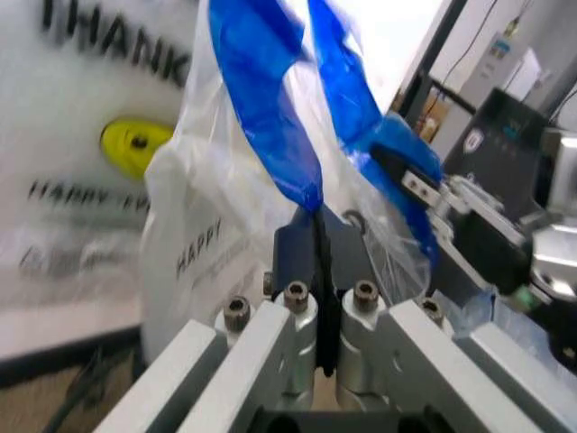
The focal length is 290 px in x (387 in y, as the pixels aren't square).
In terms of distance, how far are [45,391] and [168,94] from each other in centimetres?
43.3

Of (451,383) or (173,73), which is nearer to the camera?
(451,383)

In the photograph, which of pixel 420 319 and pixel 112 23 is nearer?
pixel 420 319

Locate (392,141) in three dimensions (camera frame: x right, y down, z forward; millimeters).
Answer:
(87, -47, 243)

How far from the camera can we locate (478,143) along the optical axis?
0.666 m

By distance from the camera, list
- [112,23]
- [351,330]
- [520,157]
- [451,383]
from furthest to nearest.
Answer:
[520,157]
[112,23]
[351,330]
[451,383]

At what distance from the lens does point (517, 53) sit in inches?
89.64

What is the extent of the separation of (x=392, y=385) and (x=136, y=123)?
1.089 feet

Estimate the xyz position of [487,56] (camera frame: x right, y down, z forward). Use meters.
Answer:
(1.636, -0.983, 2.401)

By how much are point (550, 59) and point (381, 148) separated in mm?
3311

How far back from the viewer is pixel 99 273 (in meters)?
0.358

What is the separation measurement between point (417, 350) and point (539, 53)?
3.389 m

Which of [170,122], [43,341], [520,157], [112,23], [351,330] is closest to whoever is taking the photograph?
[351,330]

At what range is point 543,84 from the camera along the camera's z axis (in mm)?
2555

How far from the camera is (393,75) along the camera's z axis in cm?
62.1

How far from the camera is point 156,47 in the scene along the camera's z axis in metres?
0.299

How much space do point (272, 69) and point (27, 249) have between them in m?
0.329

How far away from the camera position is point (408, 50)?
0.609 meters

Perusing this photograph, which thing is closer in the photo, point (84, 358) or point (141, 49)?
point (141, 49)

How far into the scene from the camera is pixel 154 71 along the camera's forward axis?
0.308m

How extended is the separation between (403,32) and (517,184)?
357 mm

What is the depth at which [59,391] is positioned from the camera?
478 millimetres

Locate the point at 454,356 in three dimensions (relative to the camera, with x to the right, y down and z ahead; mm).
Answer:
(37, 23, 64)
